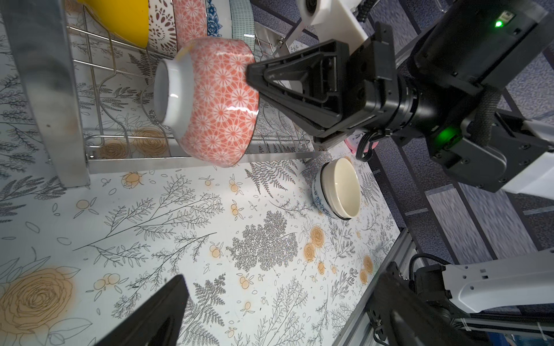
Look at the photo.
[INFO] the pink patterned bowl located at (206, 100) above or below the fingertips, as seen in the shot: above
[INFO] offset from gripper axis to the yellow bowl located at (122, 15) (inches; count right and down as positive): [-6.6, -5.3]
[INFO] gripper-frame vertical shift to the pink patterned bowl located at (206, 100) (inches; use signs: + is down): -2.7
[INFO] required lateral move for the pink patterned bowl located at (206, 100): left
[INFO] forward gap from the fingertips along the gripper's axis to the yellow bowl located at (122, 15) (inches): 7.6
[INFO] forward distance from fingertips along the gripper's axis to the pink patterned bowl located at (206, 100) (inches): 3.4
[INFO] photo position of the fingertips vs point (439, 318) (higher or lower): higher
